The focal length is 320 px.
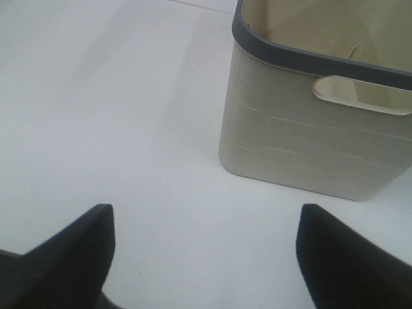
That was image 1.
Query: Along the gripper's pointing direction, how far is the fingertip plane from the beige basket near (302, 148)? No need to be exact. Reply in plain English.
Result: Roughly 0.24 meters.
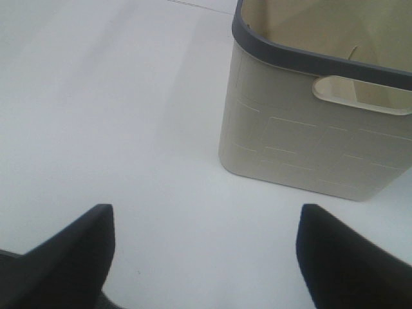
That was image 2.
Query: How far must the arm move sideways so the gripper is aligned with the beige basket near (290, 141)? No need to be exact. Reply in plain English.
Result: About 0.10 meters right.
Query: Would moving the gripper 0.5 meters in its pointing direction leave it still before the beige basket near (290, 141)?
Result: No
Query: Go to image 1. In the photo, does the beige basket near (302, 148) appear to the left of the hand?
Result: No
